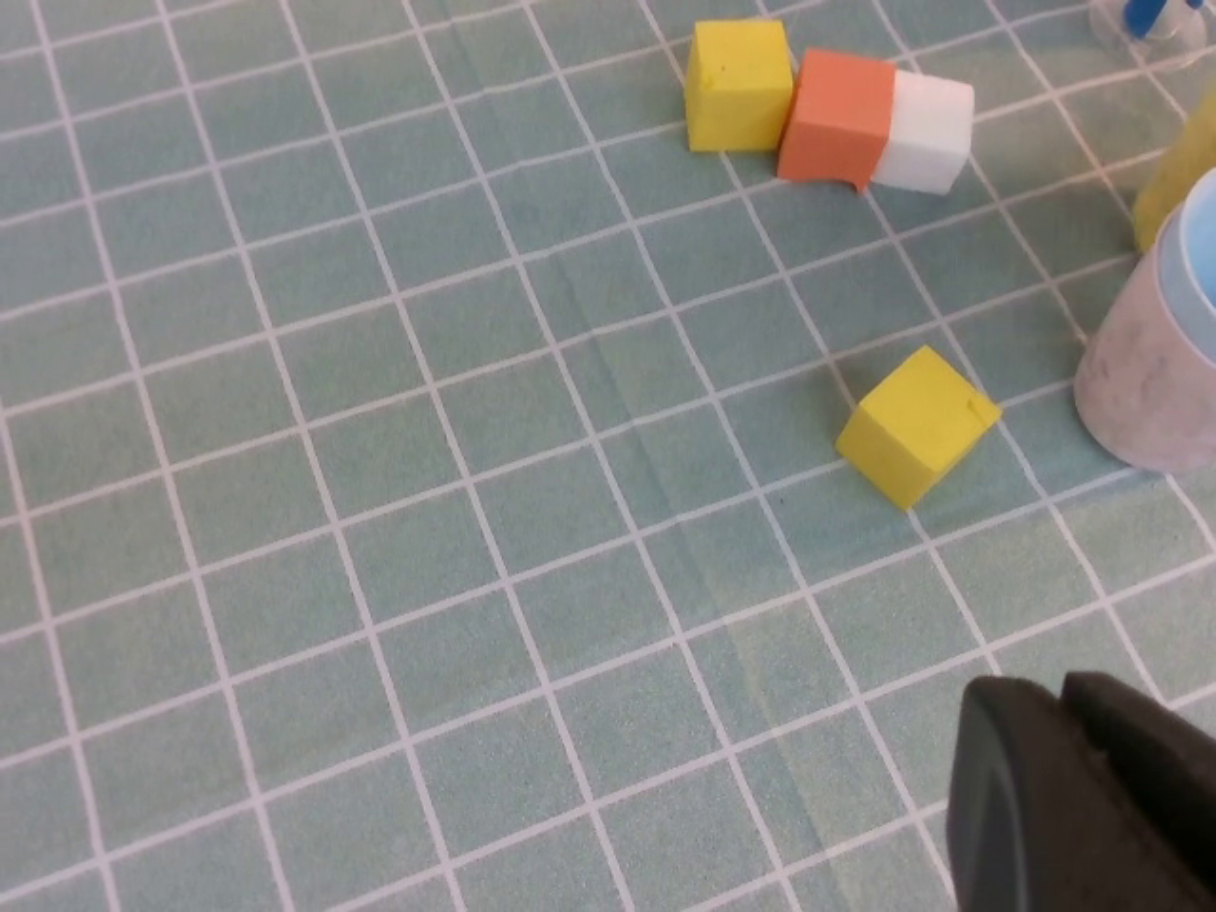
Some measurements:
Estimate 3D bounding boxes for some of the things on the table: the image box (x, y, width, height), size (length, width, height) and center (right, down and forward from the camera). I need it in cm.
yellow object: [836, 346, 165, 163], [3.8, 3.6, 3.7], [10.6, -0.6, 40.3] cm
orange cube: [777, 49, 118, 143], [3.8, 3.6, 4.1], [8.8, -12.8, 45.7] cm
yellow cube: [684, 21, 110, 131], [3.9, 3.6, 4.0], [4.9, -14.3, 46.3] cm
white cube: [872, 70, 103, 124], [3.5, 3.1, 3.3], [12.3, -12.4, 46.1] cm

